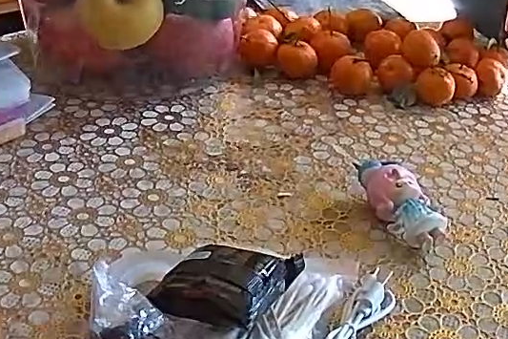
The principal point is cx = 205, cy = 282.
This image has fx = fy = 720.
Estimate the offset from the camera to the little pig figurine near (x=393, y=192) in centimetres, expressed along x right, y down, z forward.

(12.3, -4.5, 43.0)

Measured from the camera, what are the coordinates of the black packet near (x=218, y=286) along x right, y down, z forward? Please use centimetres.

(1.2, 1.0, 33.8)

